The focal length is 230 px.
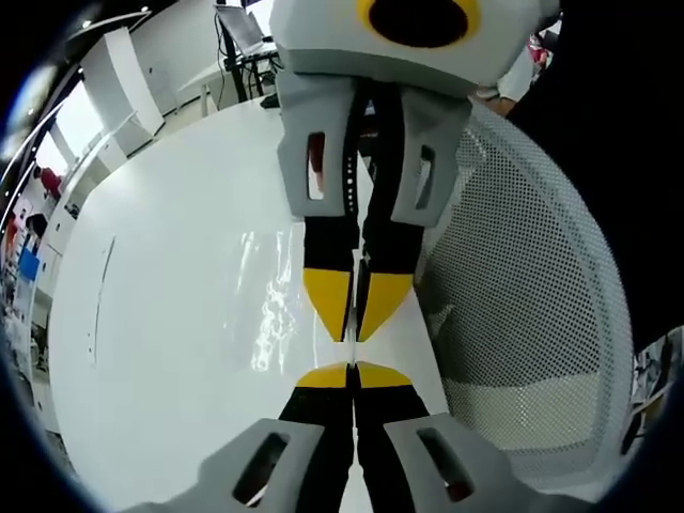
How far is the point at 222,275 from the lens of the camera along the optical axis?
258 millimetres

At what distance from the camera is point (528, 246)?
6.47 inches

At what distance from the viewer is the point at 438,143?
8.2 centimetres

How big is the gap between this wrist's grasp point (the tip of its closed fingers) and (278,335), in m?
0.12

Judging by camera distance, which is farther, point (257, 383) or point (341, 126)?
point (257, 383)

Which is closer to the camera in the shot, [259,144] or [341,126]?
[341,126]

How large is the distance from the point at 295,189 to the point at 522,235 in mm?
202

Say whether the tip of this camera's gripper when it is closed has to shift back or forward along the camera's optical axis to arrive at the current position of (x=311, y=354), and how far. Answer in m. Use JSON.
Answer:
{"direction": "forward", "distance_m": 0.088}

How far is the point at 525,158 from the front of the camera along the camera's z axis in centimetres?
14.7

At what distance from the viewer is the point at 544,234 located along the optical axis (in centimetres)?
14.7

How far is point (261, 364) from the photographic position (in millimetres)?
207

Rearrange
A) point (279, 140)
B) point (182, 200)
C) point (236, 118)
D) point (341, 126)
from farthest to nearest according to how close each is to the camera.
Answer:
point (236, 118) > point (279, 140) > point (182, 200) > point (341, 126)

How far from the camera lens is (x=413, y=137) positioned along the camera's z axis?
0.263 ft

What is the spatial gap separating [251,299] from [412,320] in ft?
0.58

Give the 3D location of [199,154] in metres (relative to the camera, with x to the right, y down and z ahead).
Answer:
(-0.347, -0.243, 0.407)

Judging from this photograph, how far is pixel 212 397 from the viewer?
0.19 metres

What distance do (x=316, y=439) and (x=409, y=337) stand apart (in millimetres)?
182

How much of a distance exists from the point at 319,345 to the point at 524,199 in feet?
0.81

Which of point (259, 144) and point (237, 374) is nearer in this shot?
point (237, 374)

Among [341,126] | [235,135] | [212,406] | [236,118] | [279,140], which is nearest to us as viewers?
[341,126]

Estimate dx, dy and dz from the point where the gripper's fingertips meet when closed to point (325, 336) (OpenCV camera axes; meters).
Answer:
(-0.021, 0.027, 0.096)

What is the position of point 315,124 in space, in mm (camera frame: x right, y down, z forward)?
(-13, -52, 77)

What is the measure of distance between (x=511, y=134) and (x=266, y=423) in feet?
0.87

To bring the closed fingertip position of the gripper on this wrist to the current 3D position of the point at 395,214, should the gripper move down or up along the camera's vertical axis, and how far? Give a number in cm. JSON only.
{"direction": "up", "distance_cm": 6.9}

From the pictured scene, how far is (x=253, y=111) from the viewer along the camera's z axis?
0.48 metres

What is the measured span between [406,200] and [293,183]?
0.156 feet

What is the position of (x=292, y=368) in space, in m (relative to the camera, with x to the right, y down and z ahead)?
(-0.056, 0.109, 0.205)
